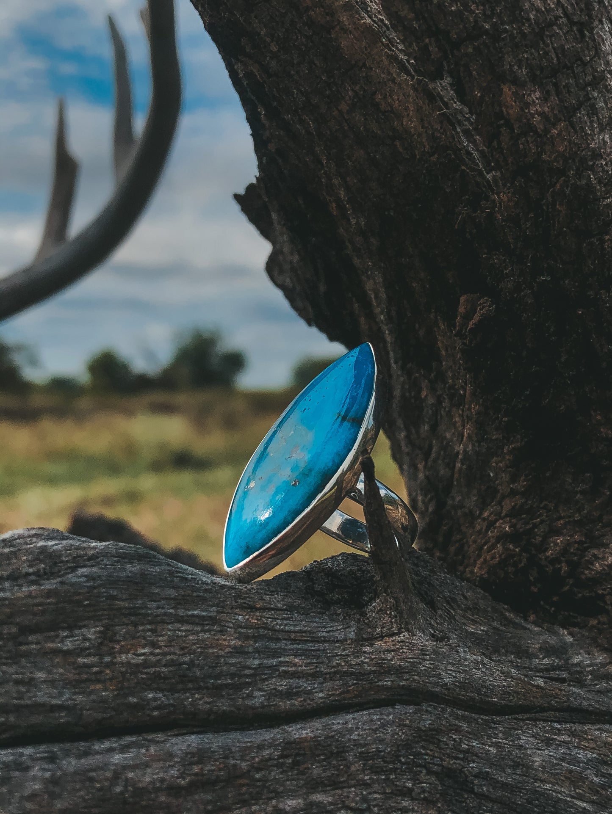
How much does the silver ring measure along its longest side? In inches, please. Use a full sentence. Measured end to end, the silver ring is approximately 1.5 in.
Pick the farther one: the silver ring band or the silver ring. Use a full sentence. From the camera's viewpoint, the farther of the silver ring band and the silver ring is the silver ring band.
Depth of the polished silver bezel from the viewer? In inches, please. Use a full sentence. The polished silver bezel has a depth from the camera of 5.1 in.
